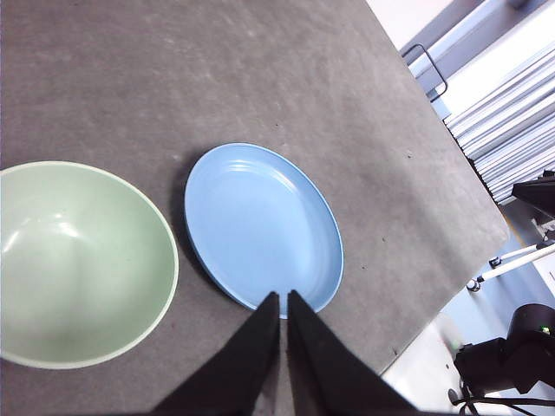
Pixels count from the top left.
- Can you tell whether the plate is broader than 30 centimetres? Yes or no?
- no
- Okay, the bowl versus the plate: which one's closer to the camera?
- the bowl
